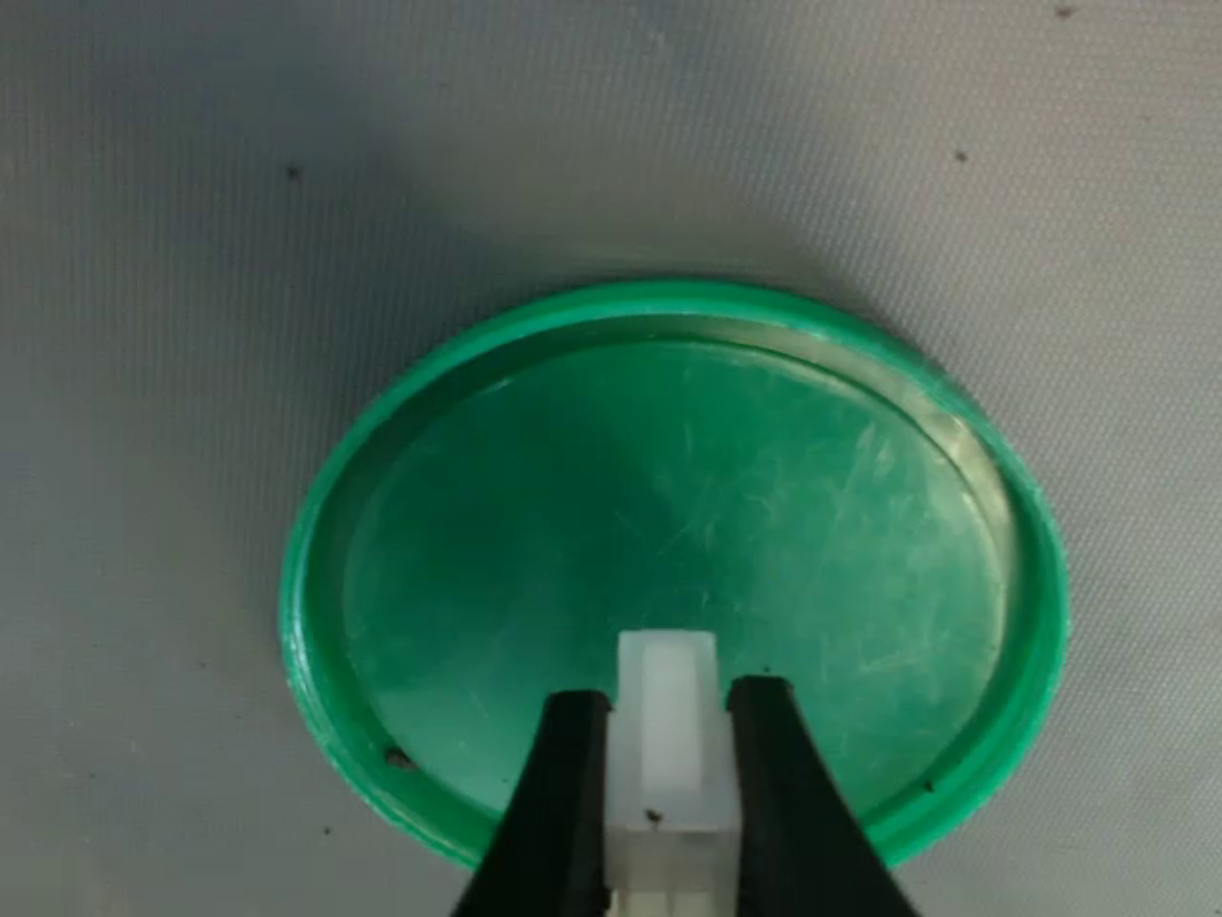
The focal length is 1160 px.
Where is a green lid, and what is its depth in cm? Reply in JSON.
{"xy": [821, 535], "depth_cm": 12.8}
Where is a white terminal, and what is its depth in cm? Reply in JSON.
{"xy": [667, 734], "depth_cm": 10.1}
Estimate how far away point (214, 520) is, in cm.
13.2
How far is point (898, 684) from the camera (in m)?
0.138
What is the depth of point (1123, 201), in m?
0.111
